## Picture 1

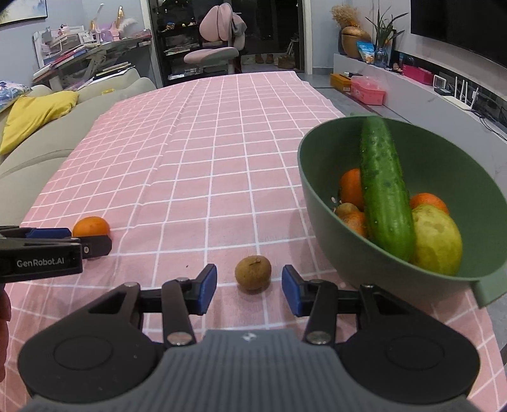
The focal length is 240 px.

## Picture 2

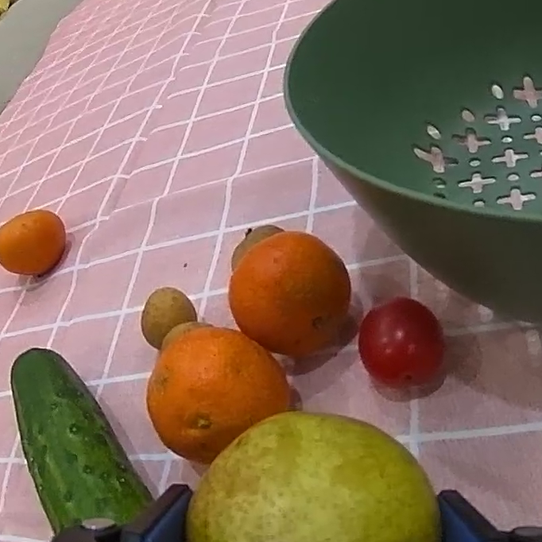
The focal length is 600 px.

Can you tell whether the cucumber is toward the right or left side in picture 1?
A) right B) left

A

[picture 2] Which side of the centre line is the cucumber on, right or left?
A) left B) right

A

